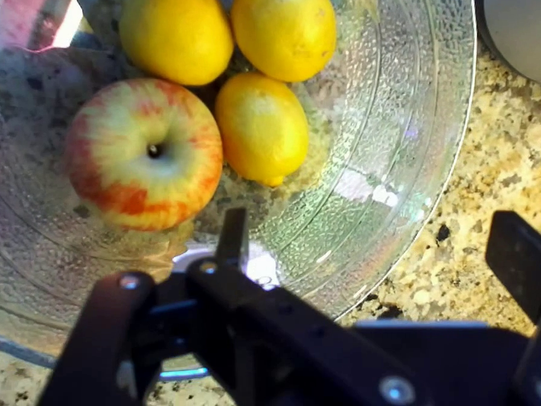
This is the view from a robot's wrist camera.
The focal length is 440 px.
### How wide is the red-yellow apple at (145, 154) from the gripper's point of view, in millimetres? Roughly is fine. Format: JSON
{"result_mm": 78}

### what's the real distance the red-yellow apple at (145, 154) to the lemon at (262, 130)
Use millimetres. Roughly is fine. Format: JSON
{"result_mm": 66}

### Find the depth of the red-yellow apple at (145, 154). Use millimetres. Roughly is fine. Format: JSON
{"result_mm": 226}

